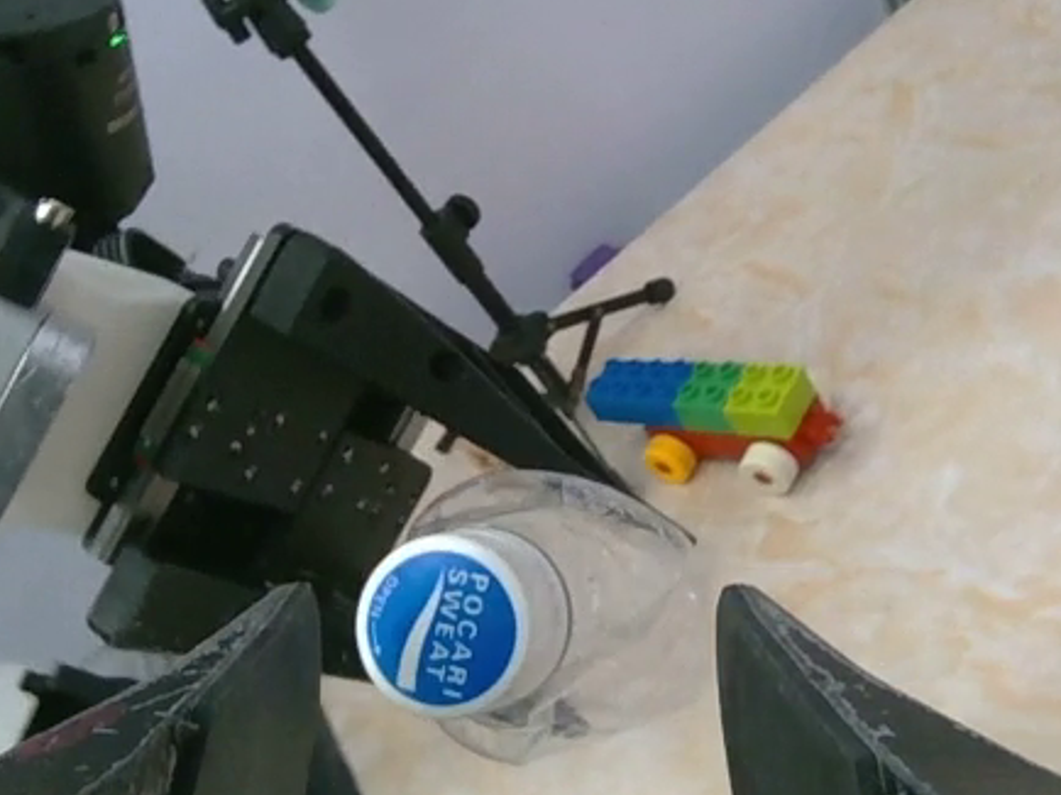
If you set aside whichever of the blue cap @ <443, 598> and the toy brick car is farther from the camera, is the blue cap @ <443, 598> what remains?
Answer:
yes
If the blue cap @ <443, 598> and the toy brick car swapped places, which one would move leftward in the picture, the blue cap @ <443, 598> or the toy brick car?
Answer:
the toy brick car
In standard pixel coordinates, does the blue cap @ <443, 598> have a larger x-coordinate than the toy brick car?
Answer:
no
